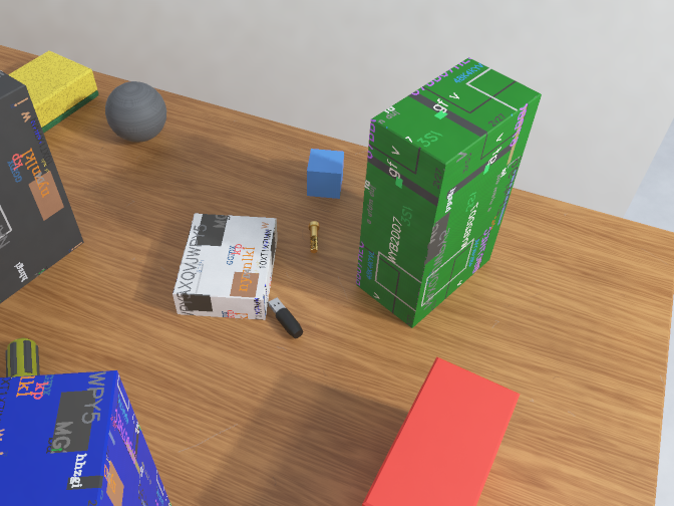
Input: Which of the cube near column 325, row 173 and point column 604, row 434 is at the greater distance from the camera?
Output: the cube near column 325, row 173
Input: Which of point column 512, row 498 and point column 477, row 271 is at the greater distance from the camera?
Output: point column 477, row 271
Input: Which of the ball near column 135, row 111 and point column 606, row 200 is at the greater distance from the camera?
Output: point column 606, row 200
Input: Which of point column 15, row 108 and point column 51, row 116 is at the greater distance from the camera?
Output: point column 51, row 116
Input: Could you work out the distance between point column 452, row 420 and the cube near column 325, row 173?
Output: 27.2 centimetres
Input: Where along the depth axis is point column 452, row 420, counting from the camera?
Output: 38.0 centimetres
